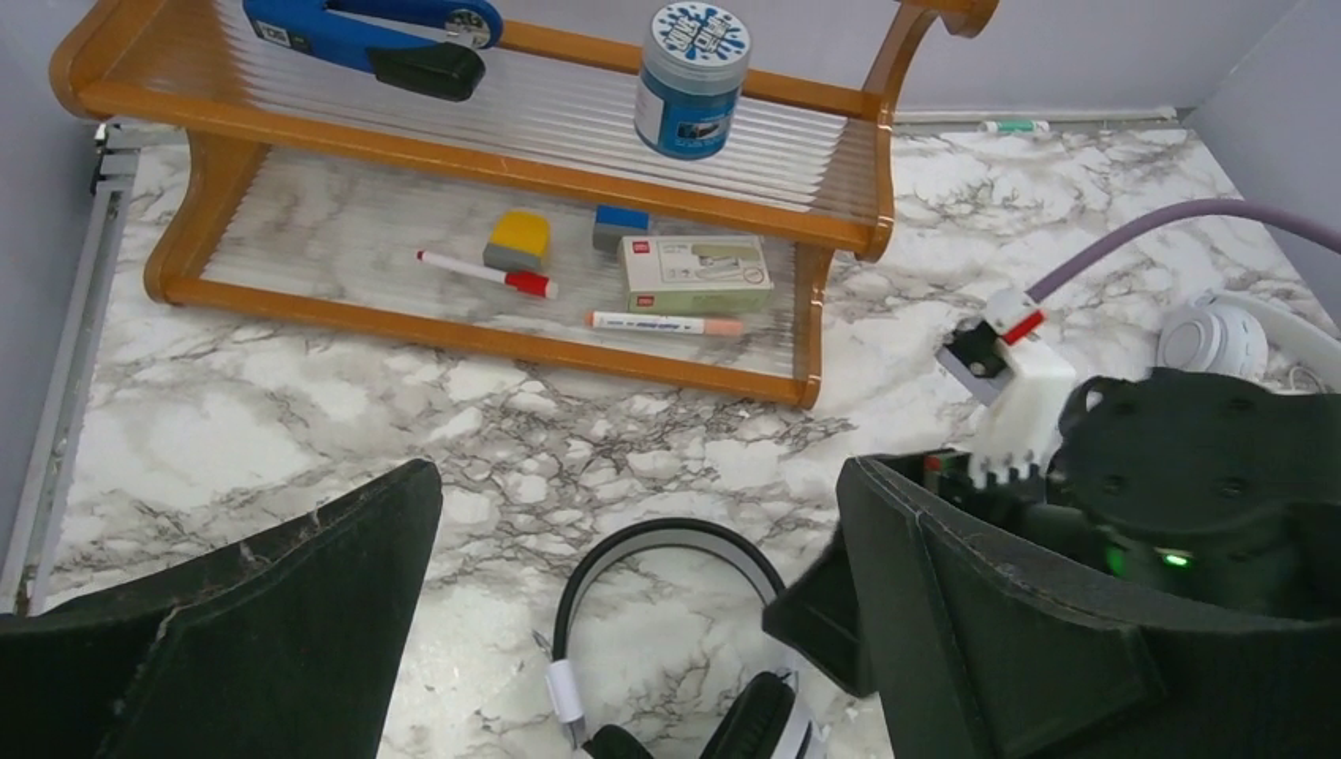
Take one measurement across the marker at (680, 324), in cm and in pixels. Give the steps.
Physical size: about 12.1 cm
Edges: (587, 319), (742, 328)
Size in pixels = sqrt((742 - 587)^2 + (328 - 319)^2) = 155 px
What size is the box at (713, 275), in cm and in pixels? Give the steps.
Physical size: about 11.0 cm
Edges: (627, 275), (767, 275)
Size in pixels = 767 - 627 = 140 px
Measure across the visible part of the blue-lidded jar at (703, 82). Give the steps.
Physical size: about 5.9 cm
Edges: (641, 73), (740, 88)
Size in pixels = sqrt((740 - 641)^2 + (88 - 73)^2) = 100 px
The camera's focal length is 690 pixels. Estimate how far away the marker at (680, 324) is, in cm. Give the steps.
Distance from the camera = focal length * physical size / size in pixels = 690 * 12.1 / 155 = 53.9 cm
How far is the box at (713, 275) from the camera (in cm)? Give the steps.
Distance from the camera = focal length * physical size / size in pixels = 690 * 11.0 / 140 = 54.2 cm
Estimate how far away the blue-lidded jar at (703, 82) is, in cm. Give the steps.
Distance from the camera = focal length * physical size / size in pixels = 690 * 5.9 / 100 = 40.7 cm
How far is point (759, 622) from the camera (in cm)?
46.6
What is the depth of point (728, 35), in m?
0.399
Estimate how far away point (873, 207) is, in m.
0.426
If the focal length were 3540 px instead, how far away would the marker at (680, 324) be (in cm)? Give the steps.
Distance from the camera = focal length * physical size / size in pixels = 3540 * 12.1 / 155 = 276.3 cm
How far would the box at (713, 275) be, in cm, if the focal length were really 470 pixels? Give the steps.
Distance from the camera = focal length * physical size / size in pixels = 470 * 11.0 / 140 = 36.9 cm
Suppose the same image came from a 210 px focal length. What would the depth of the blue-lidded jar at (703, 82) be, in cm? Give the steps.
Distance from the camera = focal length * physical size / size in pixels = 210 * 5.9 / 100 = 12.4 cm
